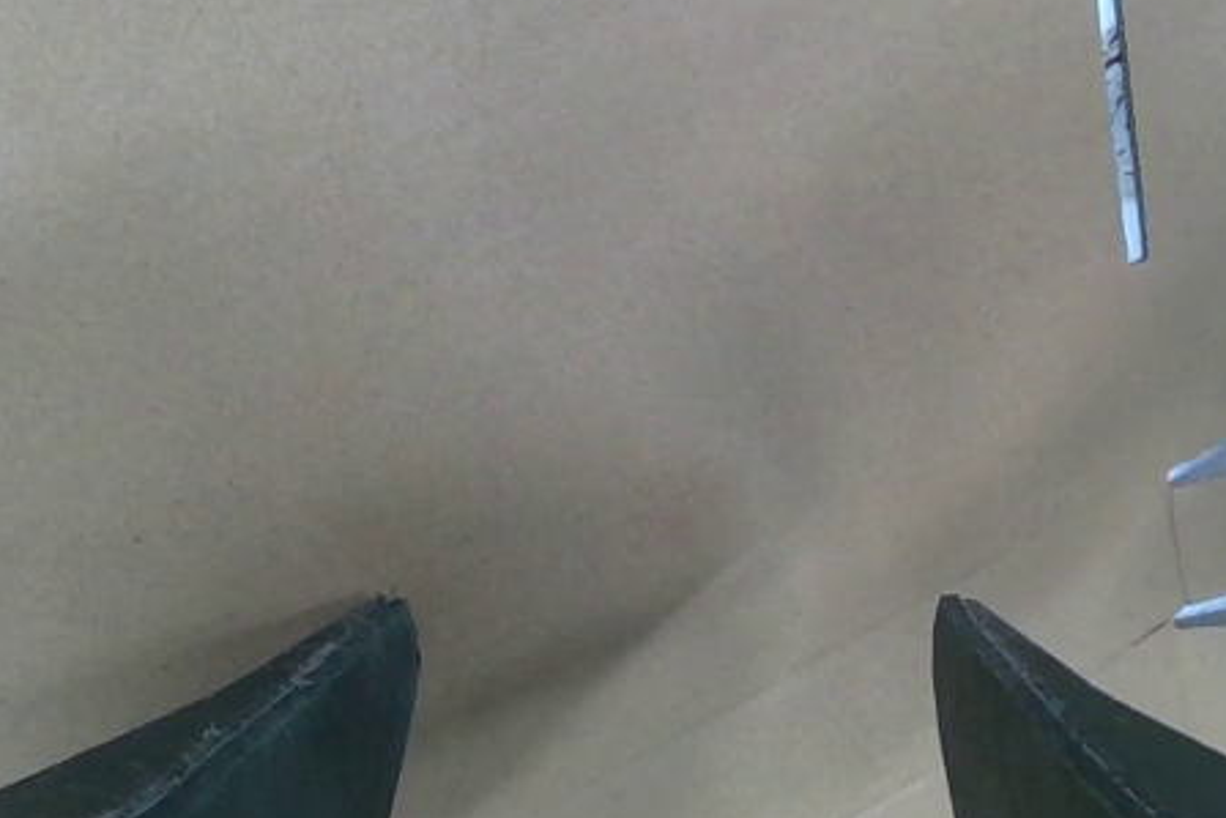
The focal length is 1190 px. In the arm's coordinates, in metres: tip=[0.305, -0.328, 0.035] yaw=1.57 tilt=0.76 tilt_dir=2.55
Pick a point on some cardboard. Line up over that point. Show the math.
Cardboard: pixel (275, 212)
Where the gripper would land: (609, 578)
Offset right in the picture ≈ -0.039 m
Offset up in the picture ≈ 0.051 m
Picture right, in the arm's axes = (cos(yaw), sin(yaw)) = (cos(1.57), sin(1.57)) = (0.001, 1.000)
Picture up, in the arm's axes = (-sin(yaw), cos(yaw)) = (-1.000, 0.001)
Move = offset right * picture right + offset up * picture up = -0.039 * (0.001, 1.000) + 0.051 * (-1.000, 0.001) = (-0.051, -0.039) m
Goal = tip + move = (0.305, -0.328) + (-0.051, -0.039) = (0.254, -0.367) m
Distance to move = sqrt((-0.051)^2 + (-0.039)^2) = 0.064 m
Lined up before the move (within 0.02 m)? 0.064 >= 0.02, so no
